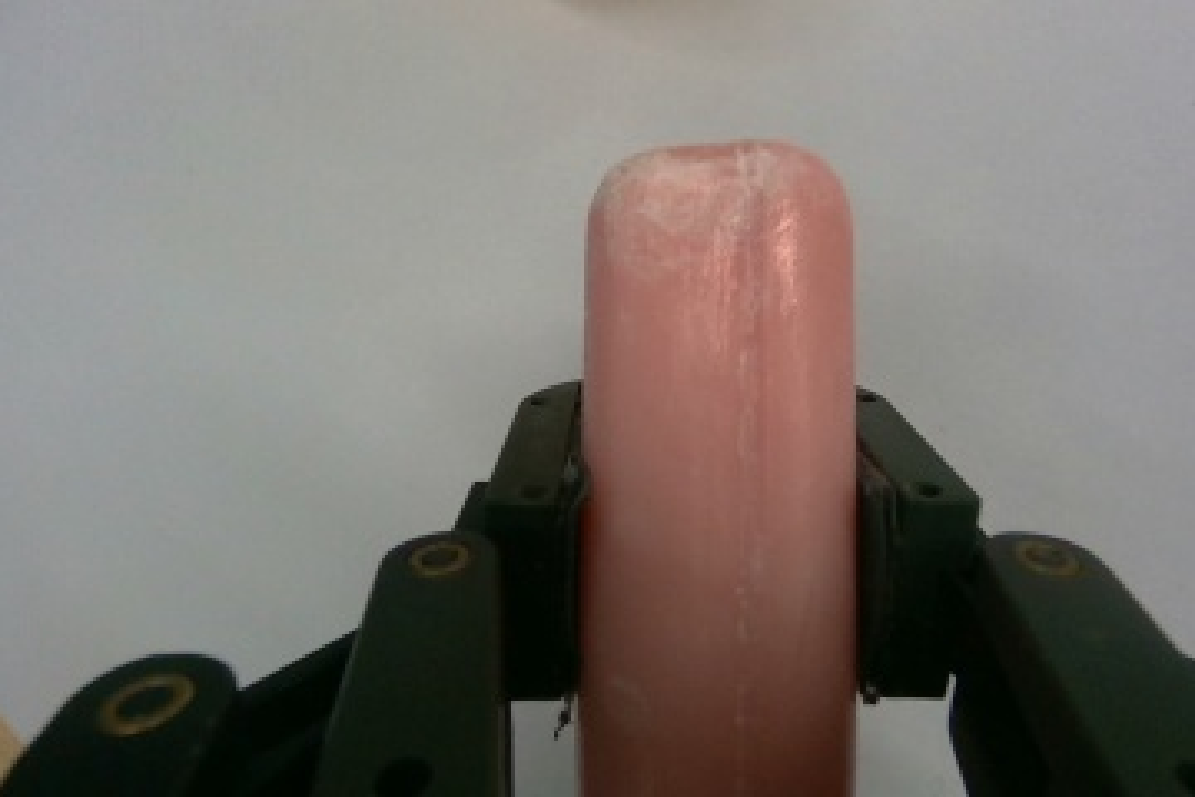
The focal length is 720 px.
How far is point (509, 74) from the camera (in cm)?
19.8
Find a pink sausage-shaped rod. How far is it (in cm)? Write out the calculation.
Position in the image: (718, 572)
Edges: (592, 469), (851, 469)
Span in pixels = 851 - 592 = 259 px
Actual span ≈ 2.8 cm
Distance = focal length · actual span / span in pixels = 720 · 2.8 / 259 = 7.8 cm
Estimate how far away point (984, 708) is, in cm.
6.7
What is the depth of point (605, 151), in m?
0.189
